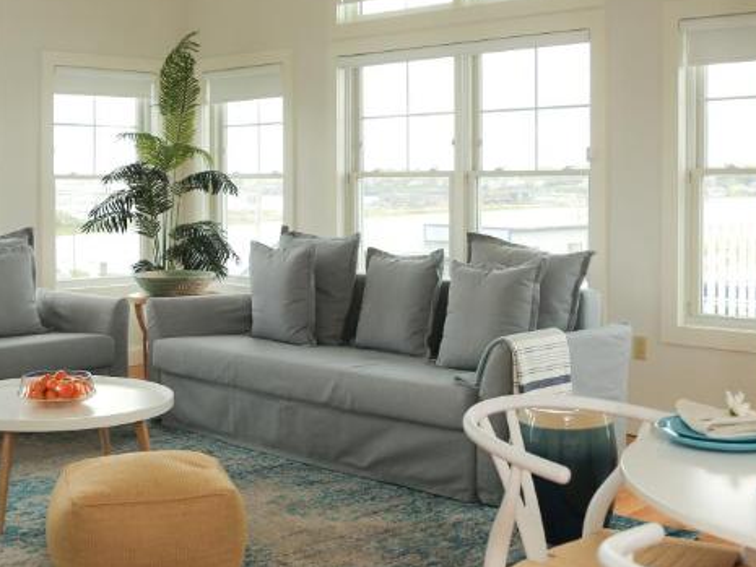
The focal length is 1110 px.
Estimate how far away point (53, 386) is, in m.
4.277
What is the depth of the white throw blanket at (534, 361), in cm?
418.0
